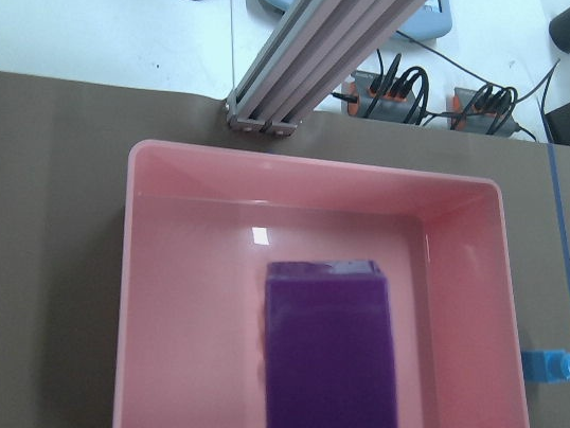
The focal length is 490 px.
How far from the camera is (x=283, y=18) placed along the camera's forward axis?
350 millimetres

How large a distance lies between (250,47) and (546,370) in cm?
50.1

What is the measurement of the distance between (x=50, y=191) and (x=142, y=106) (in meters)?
0.108

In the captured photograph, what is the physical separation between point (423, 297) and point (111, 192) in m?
0.321

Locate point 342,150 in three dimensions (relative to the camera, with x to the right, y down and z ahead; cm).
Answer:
(6.0, -6.5, 51.2)

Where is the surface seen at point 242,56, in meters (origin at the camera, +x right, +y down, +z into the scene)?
(-0.053, -0.196, 0.616)

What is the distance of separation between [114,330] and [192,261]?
0.271 ft

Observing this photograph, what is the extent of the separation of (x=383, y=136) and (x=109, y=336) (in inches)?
13.36

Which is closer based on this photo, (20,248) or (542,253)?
(20,248)

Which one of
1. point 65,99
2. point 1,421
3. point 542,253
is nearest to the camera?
point 1,421

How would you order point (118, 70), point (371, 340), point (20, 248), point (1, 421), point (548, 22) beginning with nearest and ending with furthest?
point (371, 340) → point (1, 421) → point (20, 248) → point (118, 70) → point (548, 22)

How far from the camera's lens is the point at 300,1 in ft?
1.064

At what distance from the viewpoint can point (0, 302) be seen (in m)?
0.365

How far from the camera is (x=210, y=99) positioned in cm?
46.3

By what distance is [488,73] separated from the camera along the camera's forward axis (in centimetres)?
78.3

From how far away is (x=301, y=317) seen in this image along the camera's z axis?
0.451 ft

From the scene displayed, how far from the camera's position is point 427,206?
0.502m

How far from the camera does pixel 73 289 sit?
1.262 feet

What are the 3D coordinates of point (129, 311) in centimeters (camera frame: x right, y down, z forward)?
(-12.4, 7.9, 39.5)

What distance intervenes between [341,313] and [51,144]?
348 millimetres

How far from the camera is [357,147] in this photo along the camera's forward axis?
1.707 feet

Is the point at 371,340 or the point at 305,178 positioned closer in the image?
the point at 371,340

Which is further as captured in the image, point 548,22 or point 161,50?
point 548,22
